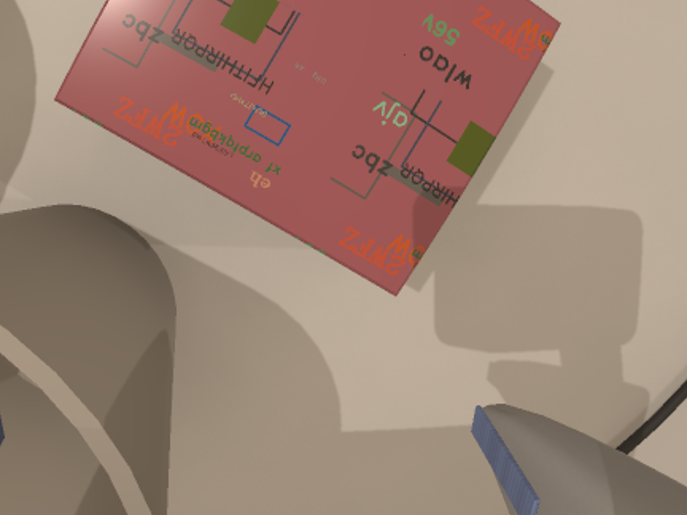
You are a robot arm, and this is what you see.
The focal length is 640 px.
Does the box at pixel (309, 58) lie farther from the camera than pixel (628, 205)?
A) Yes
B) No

B) No

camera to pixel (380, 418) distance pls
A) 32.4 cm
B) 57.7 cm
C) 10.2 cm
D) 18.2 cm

D) 18.2 cm

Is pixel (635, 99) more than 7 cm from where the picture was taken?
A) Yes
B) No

A) Yes

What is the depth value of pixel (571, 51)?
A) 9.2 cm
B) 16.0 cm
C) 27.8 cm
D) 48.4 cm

B) 16.0 cm

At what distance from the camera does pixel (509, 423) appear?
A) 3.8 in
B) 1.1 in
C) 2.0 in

A) 3.8 in

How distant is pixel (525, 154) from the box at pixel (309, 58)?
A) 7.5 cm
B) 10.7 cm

A) 7.5 cm

